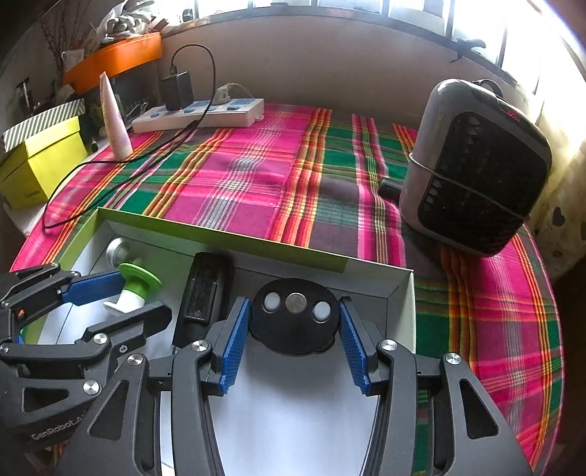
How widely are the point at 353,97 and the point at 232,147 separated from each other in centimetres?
29.5

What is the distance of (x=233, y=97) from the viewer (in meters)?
0.340

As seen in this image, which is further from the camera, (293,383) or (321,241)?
(321,241)

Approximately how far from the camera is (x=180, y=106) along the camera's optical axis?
11.81 inches

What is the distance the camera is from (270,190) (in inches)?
7.92

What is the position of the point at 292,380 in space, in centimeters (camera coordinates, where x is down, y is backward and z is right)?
(7.3, -10.7, 0.1)

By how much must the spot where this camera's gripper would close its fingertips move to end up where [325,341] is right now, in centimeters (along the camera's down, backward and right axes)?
(1.1, 2.4, 1.6)

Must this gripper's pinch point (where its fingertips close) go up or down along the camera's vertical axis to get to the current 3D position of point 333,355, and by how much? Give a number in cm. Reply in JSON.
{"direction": "down", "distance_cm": 2.6}

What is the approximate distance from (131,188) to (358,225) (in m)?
0.246

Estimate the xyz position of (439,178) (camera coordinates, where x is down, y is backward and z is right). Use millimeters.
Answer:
(-46, -125, 101)

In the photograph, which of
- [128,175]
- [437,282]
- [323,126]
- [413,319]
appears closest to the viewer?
[413,319]

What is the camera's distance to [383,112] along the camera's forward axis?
14.90 inches

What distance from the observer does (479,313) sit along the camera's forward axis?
0.416 ft

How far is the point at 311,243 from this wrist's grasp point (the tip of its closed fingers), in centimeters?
5.4

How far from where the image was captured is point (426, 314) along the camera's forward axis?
0.130 meters

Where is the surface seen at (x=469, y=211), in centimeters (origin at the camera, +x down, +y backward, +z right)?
(-2.5, -12.7, 13.1)

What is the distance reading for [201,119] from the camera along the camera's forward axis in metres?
0.273

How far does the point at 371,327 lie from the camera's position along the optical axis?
91mm

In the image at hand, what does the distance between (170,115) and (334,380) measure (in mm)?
415

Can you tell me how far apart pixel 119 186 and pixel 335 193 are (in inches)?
9.68

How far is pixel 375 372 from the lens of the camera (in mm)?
67

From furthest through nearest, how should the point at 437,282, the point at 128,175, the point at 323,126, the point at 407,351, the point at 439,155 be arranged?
the point at 323,126 > the point at 128,175 > the point at 437,282 > the point at 439,155 > the point at 407,351

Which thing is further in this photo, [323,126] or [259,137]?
[323,126]

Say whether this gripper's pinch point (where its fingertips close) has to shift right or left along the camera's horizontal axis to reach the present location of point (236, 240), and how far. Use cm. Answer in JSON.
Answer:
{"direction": "left", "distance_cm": 3.2}

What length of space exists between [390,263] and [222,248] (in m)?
0.119

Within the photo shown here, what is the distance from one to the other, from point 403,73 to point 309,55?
0.625ft

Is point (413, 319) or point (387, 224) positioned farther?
point (387, 224)
